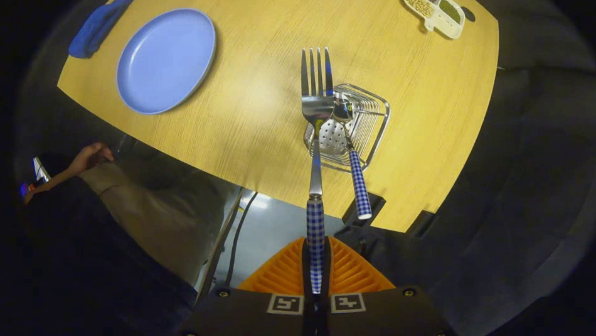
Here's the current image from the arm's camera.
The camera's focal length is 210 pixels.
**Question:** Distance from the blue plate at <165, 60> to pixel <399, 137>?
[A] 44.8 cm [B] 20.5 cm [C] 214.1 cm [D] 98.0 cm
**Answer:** [A] 44.8 cm

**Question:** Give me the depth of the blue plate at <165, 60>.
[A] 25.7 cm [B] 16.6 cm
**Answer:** [A] 25.7 cm

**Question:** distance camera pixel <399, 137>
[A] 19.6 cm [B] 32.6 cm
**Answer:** [B] 32.6 cm

